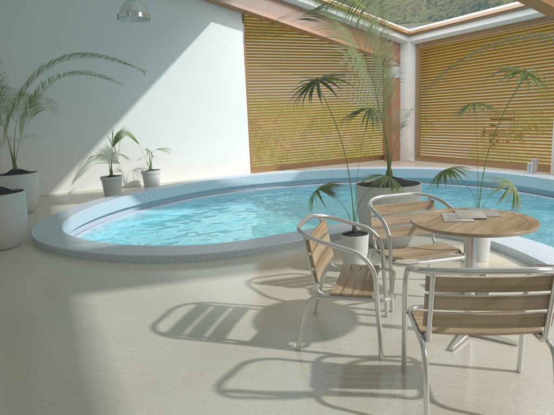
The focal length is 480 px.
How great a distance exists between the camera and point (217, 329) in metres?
3.17

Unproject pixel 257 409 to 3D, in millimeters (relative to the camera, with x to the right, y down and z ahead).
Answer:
(-94, 964, 2283)

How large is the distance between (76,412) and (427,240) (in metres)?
3.80

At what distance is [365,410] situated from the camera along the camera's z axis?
2242 millimetres

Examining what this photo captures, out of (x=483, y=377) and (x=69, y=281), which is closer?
(x=483, y=377)

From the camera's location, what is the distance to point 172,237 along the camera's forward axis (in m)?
6.77

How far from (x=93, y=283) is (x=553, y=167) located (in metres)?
8.66

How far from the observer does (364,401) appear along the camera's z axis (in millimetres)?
2309

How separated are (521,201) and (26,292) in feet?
24.8

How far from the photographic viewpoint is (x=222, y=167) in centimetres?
1116

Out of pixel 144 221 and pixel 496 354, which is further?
pixel 144 221

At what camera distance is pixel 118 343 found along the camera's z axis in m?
3.03

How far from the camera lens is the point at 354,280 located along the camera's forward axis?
116 inches

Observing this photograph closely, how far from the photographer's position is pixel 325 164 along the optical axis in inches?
496

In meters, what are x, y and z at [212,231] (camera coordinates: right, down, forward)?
(-0.95, 0.35, 7.05)

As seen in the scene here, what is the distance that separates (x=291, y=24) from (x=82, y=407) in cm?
1020

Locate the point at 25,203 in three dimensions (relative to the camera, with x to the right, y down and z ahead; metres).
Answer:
(-2.92, -0.05, 5.57)

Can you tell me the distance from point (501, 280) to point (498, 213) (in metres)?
1.04

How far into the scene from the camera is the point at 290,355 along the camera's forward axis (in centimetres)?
278

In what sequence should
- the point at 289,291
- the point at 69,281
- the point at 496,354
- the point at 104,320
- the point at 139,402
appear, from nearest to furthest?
the point at 139,402 < the point at 496,354 < the point at 104,320 < the point at 289,291 < the point at 69,281

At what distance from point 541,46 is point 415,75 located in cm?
332

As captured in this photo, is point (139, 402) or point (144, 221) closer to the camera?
point (139, 402)

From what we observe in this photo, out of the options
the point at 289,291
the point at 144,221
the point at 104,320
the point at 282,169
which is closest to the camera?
the point at 104,320
